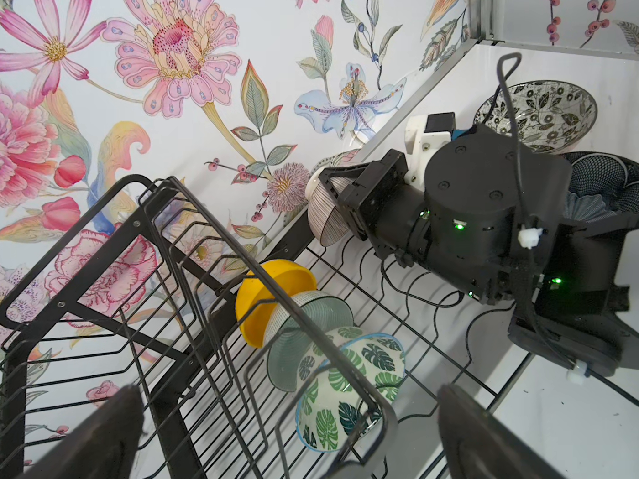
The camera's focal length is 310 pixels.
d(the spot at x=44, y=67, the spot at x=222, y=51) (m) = 0.191
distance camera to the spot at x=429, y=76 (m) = 0.611
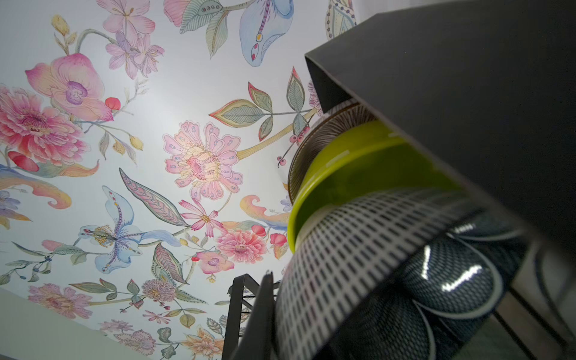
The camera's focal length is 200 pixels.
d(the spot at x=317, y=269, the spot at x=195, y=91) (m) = 0.311
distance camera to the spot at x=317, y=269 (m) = 0.064
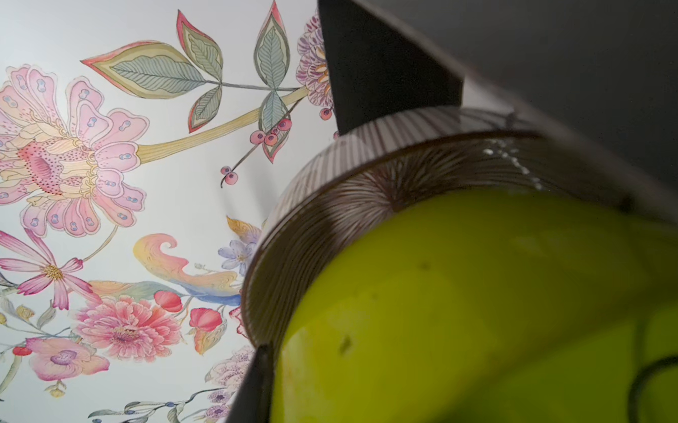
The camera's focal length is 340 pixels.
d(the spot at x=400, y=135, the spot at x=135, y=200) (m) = 0.298
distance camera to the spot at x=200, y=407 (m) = 0.522
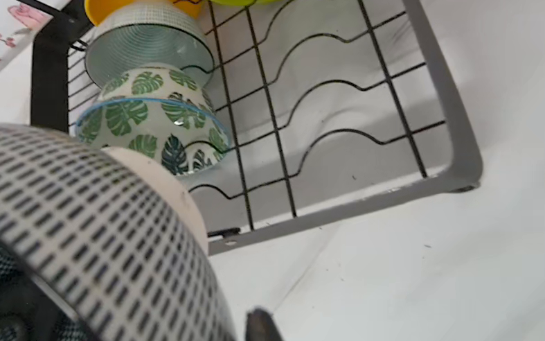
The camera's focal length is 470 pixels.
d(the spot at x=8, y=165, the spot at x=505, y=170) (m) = 0.281
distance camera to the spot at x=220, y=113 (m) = 0.390
